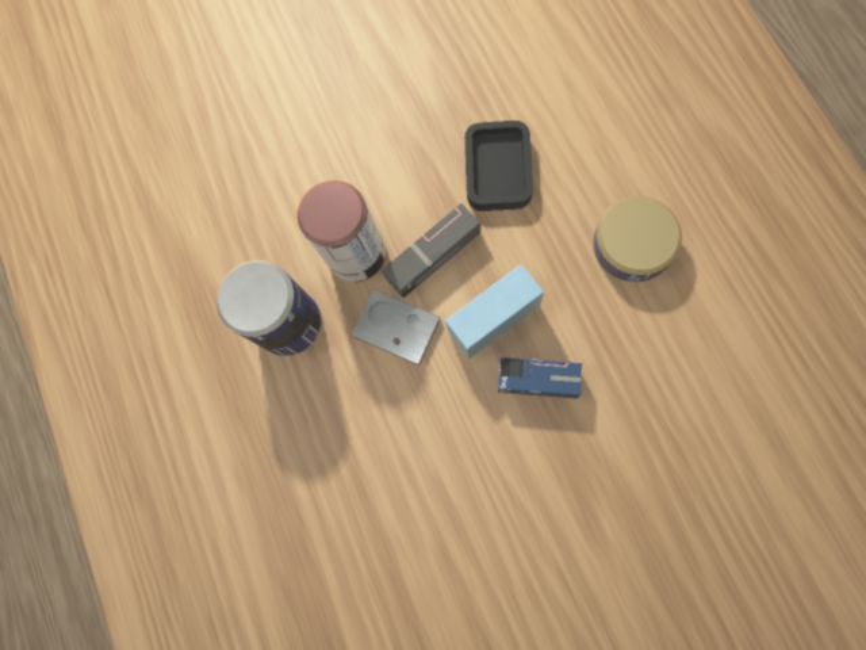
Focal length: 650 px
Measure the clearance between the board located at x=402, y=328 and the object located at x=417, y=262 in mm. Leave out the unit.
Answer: 5
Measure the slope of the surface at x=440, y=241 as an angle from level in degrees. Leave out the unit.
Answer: 0
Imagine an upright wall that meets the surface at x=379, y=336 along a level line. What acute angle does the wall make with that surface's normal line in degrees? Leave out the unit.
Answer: 1
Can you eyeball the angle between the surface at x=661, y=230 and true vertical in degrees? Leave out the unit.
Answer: 90
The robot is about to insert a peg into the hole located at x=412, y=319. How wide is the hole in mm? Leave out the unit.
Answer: 13
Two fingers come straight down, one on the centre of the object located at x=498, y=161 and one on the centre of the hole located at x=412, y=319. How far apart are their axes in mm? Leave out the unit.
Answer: 196
